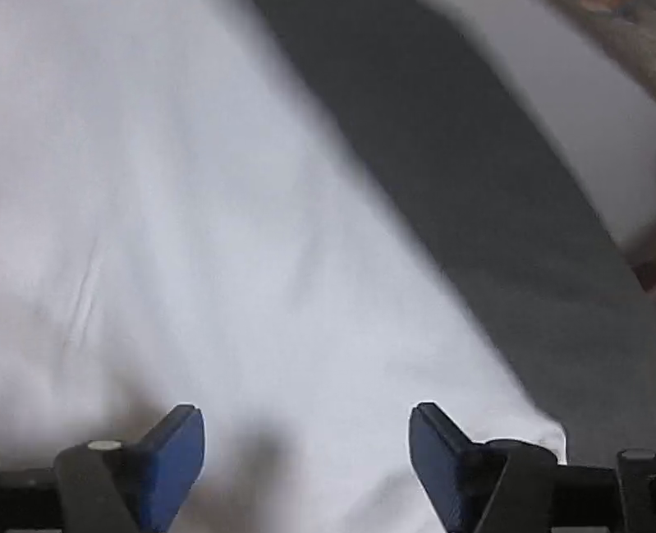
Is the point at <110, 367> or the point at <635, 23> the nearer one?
The point at <110, 367>
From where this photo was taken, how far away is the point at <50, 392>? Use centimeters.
17.0 cm
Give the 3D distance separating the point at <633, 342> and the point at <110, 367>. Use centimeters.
42.9 cm
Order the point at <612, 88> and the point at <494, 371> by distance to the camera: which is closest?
The point at <494, 371>
